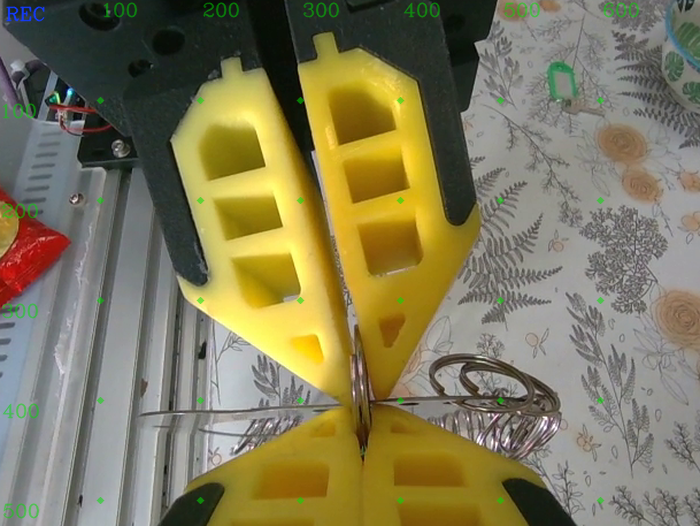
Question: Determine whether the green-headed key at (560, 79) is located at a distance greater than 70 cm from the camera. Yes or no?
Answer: no

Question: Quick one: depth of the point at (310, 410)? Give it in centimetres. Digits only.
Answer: 26.6

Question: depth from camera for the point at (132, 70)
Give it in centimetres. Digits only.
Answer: 9.4

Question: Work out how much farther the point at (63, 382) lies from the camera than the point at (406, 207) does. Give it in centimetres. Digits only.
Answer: 19.7

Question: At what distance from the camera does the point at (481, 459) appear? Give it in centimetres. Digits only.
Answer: 6.8

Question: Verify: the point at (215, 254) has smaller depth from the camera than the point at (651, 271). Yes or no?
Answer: yes

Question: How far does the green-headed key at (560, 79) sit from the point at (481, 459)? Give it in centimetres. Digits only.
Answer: 40.3

